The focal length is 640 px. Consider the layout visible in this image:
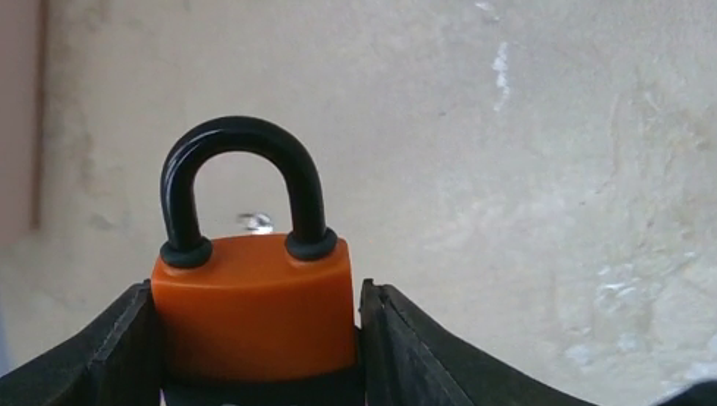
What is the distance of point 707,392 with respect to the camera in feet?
0.129

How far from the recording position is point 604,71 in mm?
269

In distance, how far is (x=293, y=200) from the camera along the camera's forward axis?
0.126 meters

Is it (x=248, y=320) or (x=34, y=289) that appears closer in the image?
(x=248, y=320)

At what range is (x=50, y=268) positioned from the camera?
23.63 inches

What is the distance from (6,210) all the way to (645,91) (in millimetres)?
550

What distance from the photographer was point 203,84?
1.387 ft

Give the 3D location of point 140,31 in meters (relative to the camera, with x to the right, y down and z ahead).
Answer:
(-0.166, -0.130, 0.462)

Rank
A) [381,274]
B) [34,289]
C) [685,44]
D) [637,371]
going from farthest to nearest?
[34,289] → [381,274] → [637,371] → [685,44]

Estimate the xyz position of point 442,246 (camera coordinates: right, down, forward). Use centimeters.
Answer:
(4.0, 2.2, 32.5)

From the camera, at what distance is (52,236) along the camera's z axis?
589mm

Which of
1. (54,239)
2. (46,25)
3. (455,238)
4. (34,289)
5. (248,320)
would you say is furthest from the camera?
(34,289)

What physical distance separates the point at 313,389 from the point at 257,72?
0.938 feet

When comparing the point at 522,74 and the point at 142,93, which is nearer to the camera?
the point at 522,74

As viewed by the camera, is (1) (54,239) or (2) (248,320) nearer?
(2) (248,320)

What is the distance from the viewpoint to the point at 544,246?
0.293m

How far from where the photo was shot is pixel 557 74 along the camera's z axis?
280 mm

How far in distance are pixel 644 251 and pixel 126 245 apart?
38.5 centimetres

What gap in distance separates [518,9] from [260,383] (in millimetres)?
215

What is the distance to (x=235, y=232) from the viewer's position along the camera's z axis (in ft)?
1.392

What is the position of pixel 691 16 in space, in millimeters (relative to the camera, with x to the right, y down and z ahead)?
(121, -69, 248)

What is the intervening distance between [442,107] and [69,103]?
377 millimetres
